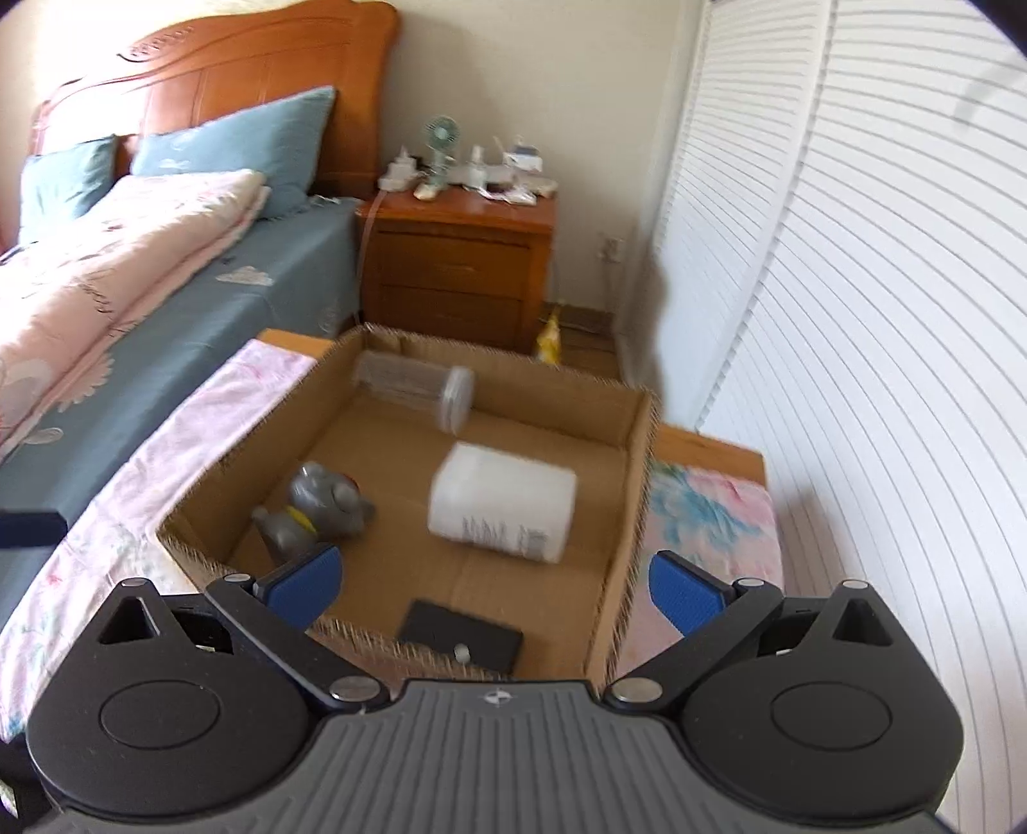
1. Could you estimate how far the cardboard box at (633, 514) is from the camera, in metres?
Maybe 0.277 m.
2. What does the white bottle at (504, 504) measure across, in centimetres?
Looks like 8.7 cm.
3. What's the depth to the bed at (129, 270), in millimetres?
Somewhere near 625 mm.
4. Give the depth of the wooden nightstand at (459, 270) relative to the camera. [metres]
1.119 m from the camera.
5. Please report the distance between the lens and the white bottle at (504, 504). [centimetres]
That's 28.4 cm.
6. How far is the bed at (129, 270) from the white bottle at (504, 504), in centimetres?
~81.8 cm
